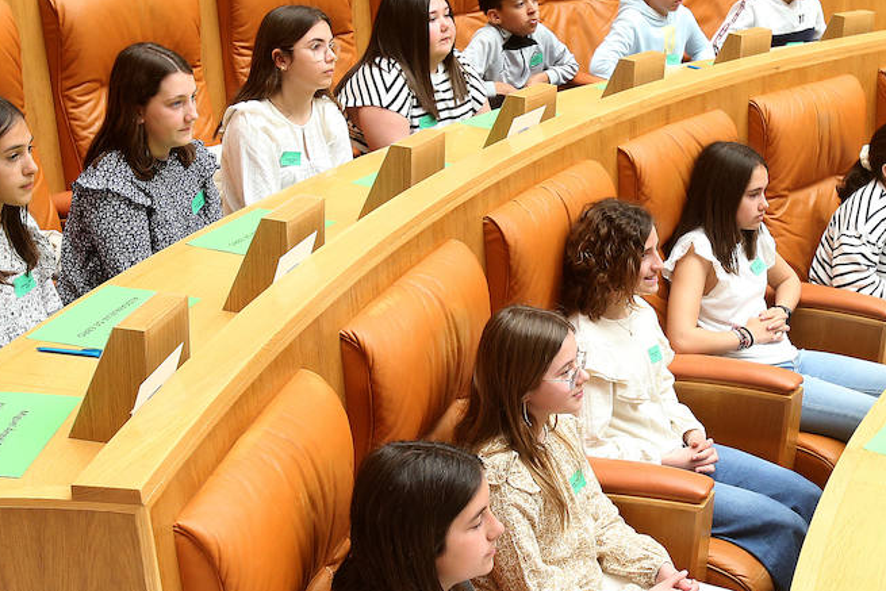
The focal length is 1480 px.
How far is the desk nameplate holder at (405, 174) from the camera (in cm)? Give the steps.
Edge pixels: (358, 216), (445, 163)
Physical span ~ 17.9 cm
Span in pixels = sqrt((445 - 358)**2 + (216 - 163)**2) = 102 px
Depth = focal length * physical span / span in pixels = 1480 * 17.9 / 102 = 259.7 cm
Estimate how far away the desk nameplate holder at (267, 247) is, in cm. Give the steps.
Edge pixels: (224, 305), (325, 225)
Physical span ~ 18.9 cm
Span in pixels = sqrt((325 - 224)**2 + (305 - 225)**2) = 129 px
Depth = focal length * physical span / span in pixels = 1480 * 18.9 / 129 = 216.8 cm
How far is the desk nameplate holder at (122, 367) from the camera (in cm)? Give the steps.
Edge pixels: (189, 308), (70, 432)
Physical span ~ 20.0 cm
Span in pixels = sqrt((189 - 70)**2 + (432 - 308)**2) = 172 px
Depth = focal length * physical span / span in pixels = 1480 * 20.0 / 172 = 172.1 cm
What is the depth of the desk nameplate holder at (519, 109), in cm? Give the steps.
Edge pixels: (486, 139), (556, 108)
Physical span ~ 16.2 cm
Span in pixels = sqrt((556 - 486)**2 + (139 - 108)**2) = 77 px
Depth = focal length * physical span / span in pixels = 1480 * 16.2 / 77 = 311.4 cm
